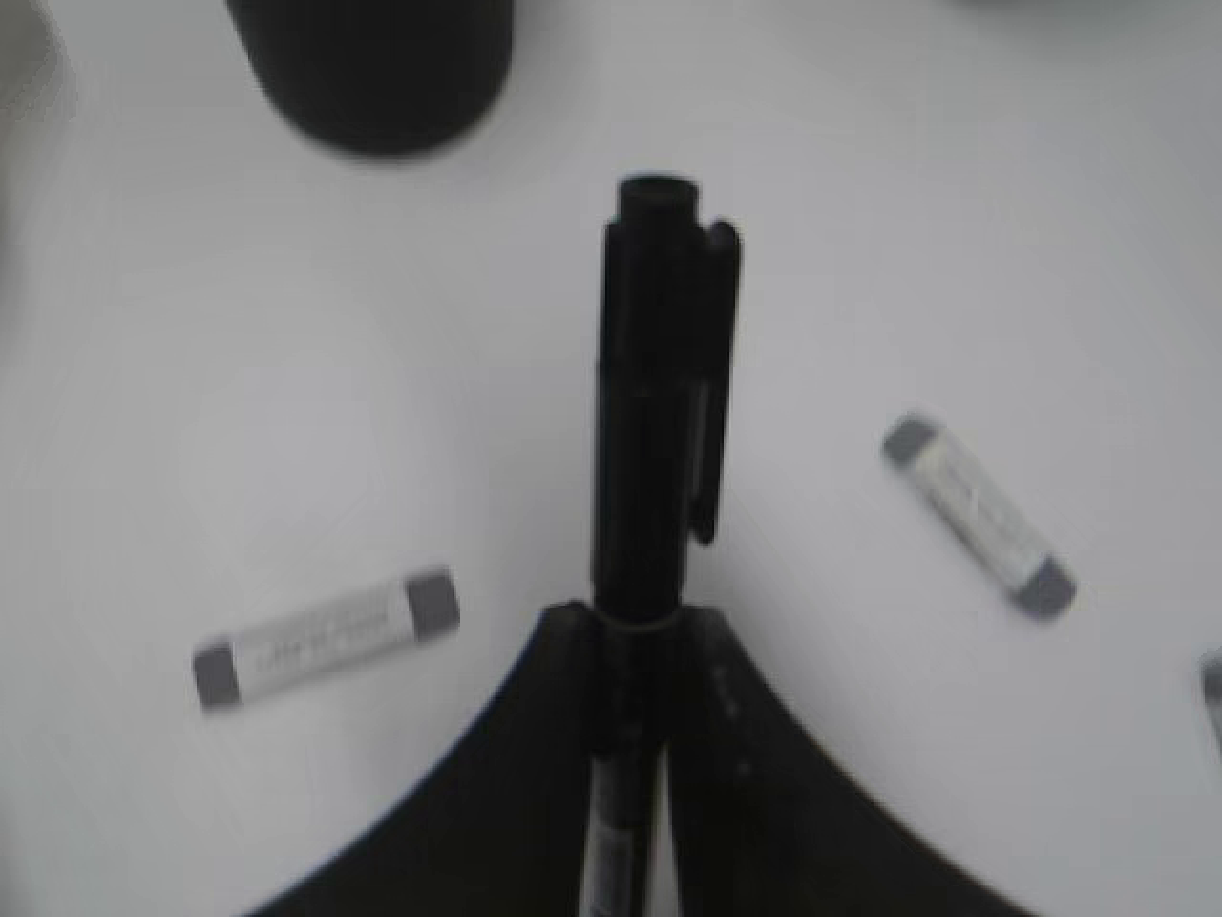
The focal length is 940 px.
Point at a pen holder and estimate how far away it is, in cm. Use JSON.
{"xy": [379, 77], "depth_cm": 22.4}
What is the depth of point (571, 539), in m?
0.264
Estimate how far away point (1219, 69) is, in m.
0.323
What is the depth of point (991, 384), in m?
0.289
